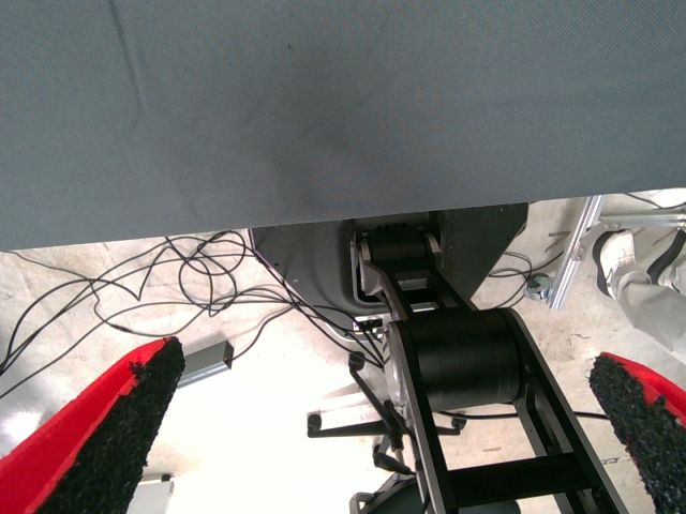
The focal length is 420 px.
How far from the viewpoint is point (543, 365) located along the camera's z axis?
0.461m

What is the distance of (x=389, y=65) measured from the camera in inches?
7.44

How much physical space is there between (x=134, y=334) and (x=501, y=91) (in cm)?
133.5

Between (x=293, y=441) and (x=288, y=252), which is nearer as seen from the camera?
(x=288, y=252)

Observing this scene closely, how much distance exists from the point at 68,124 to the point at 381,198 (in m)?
0.152

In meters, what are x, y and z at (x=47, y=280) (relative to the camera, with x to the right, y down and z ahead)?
(-0.838, 0.052, 1.141)

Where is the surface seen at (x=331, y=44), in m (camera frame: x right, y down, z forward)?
(-0.008, -0.095, 0.181)

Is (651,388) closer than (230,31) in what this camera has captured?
Yes

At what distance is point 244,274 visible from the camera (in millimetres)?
1208

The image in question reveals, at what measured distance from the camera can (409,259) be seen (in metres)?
0.856

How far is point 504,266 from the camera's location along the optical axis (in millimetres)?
1289

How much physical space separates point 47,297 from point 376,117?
131.8 cm

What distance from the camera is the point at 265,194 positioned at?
0.215 m

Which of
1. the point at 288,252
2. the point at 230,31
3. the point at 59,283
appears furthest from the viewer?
the point at 59,283

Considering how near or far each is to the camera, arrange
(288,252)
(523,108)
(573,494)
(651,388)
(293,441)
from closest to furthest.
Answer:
(651,388)
(523,108)
(573,494)
(288,252)
(293,441)

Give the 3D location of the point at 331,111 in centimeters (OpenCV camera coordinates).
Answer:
(-0.9, -7.1, 19.7)

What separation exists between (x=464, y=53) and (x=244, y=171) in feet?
0.387

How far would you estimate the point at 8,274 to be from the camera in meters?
1.120

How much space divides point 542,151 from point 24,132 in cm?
25.2

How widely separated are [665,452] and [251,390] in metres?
1.523

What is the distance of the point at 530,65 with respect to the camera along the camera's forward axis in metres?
0.196

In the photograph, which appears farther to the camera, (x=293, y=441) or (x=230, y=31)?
(x=293, y=441)

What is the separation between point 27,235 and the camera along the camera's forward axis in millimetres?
211
